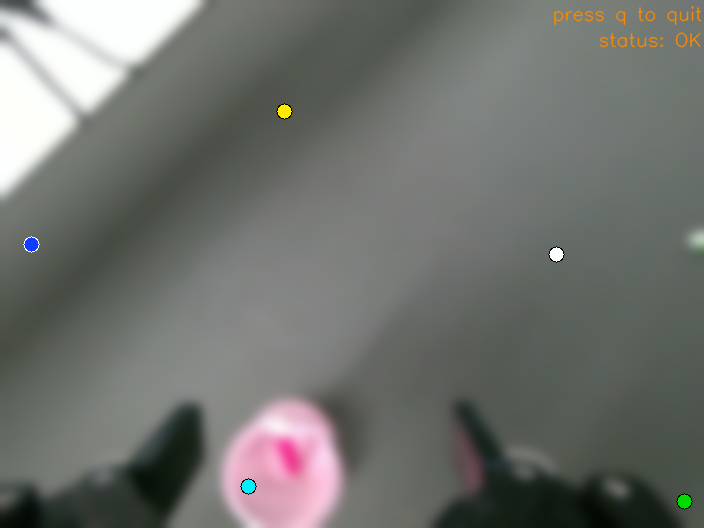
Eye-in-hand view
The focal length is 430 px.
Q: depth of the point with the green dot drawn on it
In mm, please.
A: Approx. 444 millimetres.
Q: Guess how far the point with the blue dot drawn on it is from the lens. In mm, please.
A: Approx. 442 millimetres.
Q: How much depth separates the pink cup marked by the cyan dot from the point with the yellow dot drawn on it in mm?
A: Approx. 129 millimetres.
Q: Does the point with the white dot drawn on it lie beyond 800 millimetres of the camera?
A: No.
